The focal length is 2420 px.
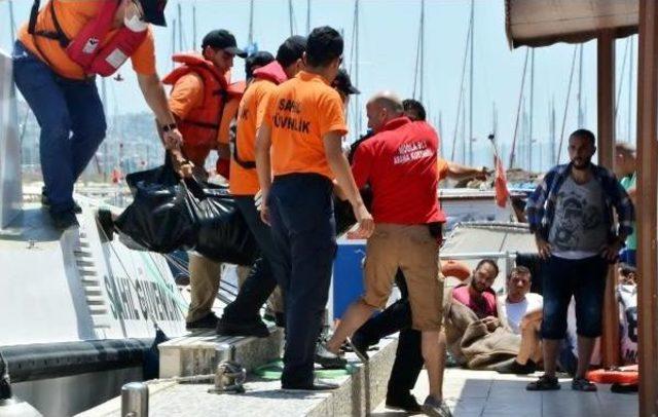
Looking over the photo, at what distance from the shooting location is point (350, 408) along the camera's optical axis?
1238 cm

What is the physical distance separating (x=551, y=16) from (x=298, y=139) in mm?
4797

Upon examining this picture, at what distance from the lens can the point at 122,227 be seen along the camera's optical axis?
13.6 meters

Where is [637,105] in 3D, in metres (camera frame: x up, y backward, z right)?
(0.53, -12.47, 1.59)

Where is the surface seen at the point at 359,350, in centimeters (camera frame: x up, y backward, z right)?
(-82, -1400, 18)

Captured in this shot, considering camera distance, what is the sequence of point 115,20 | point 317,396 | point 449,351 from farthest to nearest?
point 449,351
point 115,20
point 317,396

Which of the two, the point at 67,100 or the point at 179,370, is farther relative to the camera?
the point at 67,100

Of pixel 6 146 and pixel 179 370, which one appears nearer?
pixel 179 370

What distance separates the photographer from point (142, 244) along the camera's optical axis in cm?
1343

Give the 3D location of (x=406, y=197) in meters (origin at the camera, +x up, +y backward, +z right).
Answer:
(0.06, -12.76, 0.41)

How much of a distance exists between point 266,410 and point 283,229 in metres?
1.48

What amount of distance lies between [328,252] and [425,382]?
612cm

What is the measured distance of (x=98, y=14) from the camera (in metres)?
13.1

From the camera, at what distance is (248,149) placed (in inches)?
498

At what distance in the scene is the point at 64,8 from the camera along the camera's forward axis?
13247 millimetres

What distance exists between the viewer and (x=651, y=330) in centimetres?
1245

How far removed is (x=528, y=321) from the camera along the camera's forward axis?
17713 mm

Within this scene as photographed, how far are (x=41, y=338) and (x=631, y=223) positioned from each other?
16.4ft

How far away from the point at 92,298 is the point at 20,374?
7.50ft

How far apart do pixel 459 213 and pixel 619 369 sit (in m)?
34.4

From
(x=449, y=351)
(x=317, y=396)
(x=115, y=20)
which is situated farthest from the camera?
(x=449, y=351)

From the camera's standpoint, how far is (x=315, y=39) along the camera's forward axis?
1141cm

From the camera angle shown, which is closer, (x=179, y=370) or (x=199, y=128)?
(x=179, y=370)
